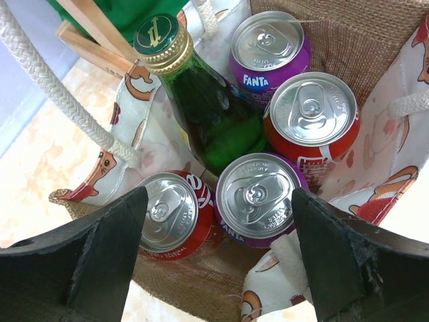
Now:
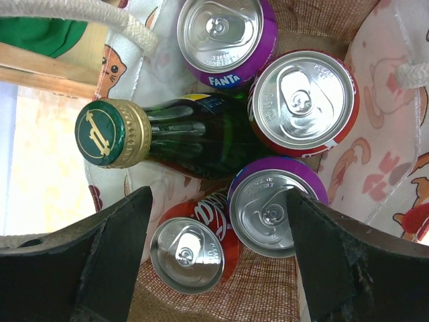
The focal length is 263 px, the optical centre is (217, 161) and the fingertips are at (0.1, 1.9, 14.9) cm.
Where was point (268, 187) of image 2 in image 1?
[262, 170]
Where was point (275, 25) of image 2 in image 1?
[309, 56]
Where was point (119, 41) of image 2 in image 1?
[192, 13]
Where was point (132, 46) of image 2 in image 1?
[199, 23]
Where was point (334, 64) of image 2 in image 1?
[345, 91]
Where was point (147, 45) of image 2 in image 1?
[209, 27]
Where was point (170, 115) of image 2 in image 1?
[209, 73]
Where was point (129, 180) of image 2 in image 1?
[144, 125]
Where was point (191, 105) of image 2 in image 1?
[225, 82]
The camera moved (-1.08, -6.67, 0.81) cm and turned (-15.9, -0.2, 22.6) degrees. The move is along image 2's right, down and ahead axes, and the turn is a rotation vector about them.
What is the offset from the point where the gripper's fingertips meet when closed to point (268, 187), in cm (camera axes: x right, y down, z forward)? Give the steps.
In image 1: (262, 170)
Lens distortion: small
Corrected for the turn = (262, 170) rotated by (15.9, 0.2, -22.6) degrees = (250, 78)
Parallax in y = 78 − 187 = -109 px
Pixels from centre = 78 − 161 = -83 px
Depth = (focal length × move down − pixels from centre × move ahead) / parallax = (263 × (-6.67) − (-83) × 0.81) / (-109) = (-1754.21 − (-67.23)) / (-109) = -1686.98 / (-109) = 15.5 cm
Right of the camera = (x − centre x) × depth / focal length = (268 − 217) × 15.5 / 263 = 3.0 cm
Down from the camera = (y − centre y) × depth / focal length = (187 − 161) × 15.5 / 263 = 1.5 cm
From the fingertips = (right, down, depth) − fingertips = (3.0, 1.5, 15.5) − (0.1, 1.9, 14.9) = (2.9, -0.4, 0.6) cm
Between the fingers? maybe
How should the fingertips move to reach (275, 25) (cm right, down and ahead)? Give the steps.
In image 1: (309, 56)
Lens distortion: small
Corrected for the turn = (309, 56) rotated by (15.9, 0.2, -22.6) degrees = (255, -76)
Parallax in y = -76 − 25 = -101 px
Pixels from centre = -76 − 161 = -237 px
Depth = (focal length × move down − pixels from centre × move ahead) / parallax = (263 × (-6.67) − (-237) × 0.81) / (-101) = (-1754.21 − (-191.97)) / (-101) = -1562.24 / (-101) = 15.5 cm
Right of the camera = (x − centre x) × depth / focal length = (275 − 217) × 15.5 / 263 = 3.4 cm
Down from the camera = (y − centre y) × depth / focal length = (25 − 161) × 15.5 / 263 = -8.0 cm
From the fingertips = (right, down, depth) − fingertips = (3.4, -8.0, 15.5) − (0.1, 1.9, 14.9) = (3.3, -9.9, 0.6) cm
Between the fingers? no
